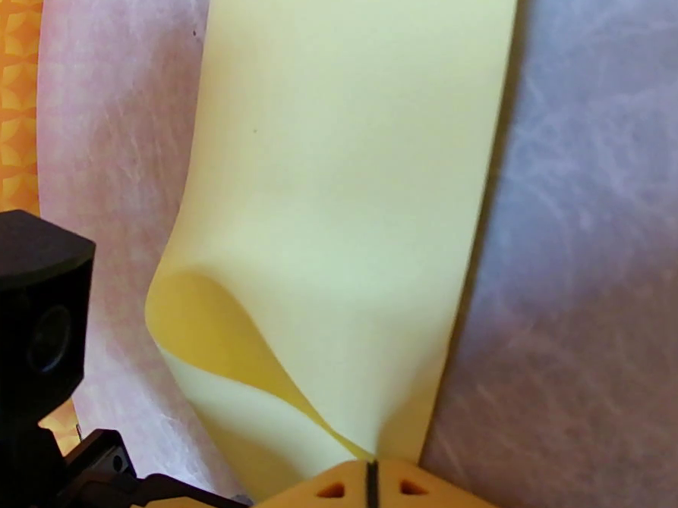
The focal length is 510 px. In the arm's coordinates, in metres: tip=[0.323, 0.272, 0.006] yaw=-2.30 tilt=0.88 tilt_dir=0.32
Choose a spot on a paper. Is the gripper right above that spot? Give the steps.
Paper: at (356, 136)
Where the gripper would land: (387, 459)
Error right in the image ~ -0.003 m
Error up in the image ~ 0.062 m
Image right, in the arm's axes = (cos(yaw), sin(yaw)) = (cos(-2.30), sin(-2.30)) = (-0.666, -0.746)
Image up, in the arm's axes = (-sin(yaw), cos(yaw)) = (0.746, -0.666)
Move = error right * image right + error up * image up = -0.003 * (-0.666, -0.746) + 0.062 * (0.746, -0.666) = (0.048, -0.039) m
Goal = tip + move = (0.323, 0.272) + (0.048, -0.039) = (0.371, 0.233) m
Distance to move = sqrt(0.048**2 + (-0.039)**2) = 0.062 m
Lined up (within 0.02 m)? 0.062 >= 0.02, so no
